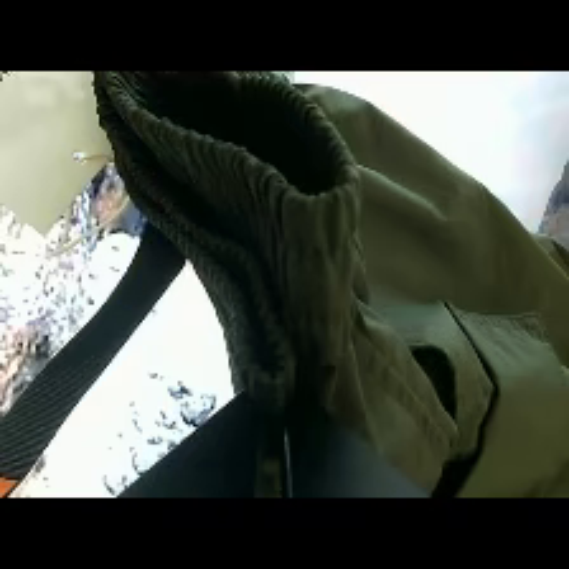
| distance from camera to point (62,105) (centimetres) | 24.2 |
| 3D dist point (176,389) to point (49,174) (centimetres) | 10.5 |
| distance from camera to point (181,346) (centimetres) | 27.3 |
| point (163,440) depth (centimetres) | 26.5 |
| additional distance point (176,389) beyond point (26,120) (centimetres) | 3.8 |
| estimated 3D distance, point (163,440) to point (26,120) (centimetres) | 14.2 |
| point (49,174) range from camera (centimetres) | 23.9 |
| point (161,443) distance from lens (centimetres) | 26.4 |
